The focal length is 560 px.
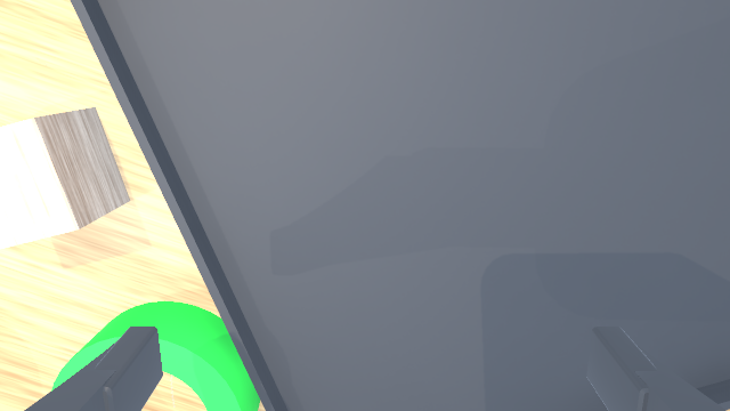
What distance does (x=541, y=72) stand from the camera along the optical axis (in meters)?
0.126

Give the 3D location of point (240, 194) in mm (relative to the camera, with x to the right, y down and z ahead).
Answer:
(-30, -3, 136)

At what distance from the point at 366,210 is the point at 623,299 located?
68mm

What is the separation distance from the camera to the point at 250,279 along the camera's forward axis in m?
0.142

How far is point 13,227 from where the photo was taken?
0.387ft

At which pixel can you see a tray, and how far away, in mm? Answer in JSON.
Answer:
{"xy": [440, 187], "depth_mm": 133}

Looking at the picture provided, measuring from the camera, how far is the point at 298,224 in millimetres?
137

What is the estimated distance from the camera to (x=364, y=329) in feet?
0.472

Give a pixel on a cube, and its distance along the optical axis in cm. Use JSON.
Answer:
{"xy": [56, 176], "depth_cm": 11.5}

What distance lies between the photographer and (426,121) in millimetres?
130

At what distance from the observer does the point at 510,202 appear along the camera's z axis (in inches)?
5.26

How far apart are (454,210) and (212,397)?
2.87 inches

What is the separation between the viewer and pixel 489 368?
0.145 metres

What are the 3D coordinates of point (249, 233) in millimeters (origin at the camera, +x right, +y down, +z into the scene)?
(-29, 7, 138)

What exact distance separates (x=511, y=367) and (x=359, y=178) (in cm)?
6.3
